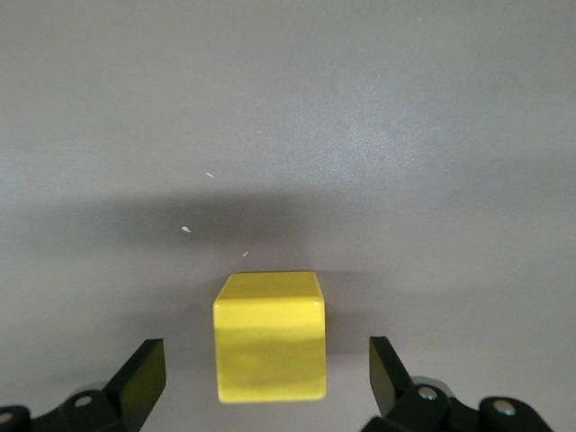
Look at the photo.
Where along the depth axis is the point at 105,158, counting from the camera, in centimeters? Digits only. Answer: 19.5
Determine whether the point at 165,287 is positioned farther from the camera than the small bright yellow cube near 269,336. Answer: yes
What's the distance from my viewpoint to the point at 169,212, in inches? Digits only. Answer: 7.8
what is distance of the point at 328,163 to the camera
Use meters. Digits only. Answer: 0.197
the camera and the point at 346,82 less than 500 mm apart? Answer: yes
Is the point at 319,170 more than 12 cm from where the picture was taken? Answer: yes
